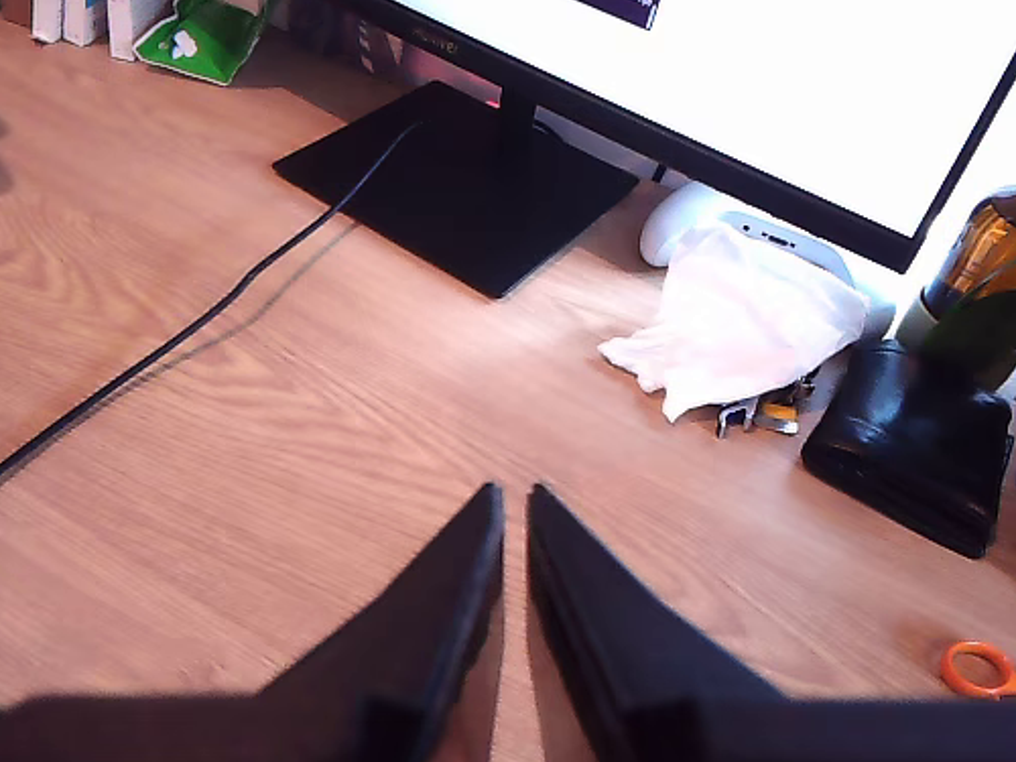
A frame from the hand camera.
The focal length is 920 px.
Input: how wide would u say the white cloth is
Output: About 8.8 centimetres, judging by the image.
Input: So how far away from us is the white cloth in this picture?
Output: That's 49.5 centimetres.
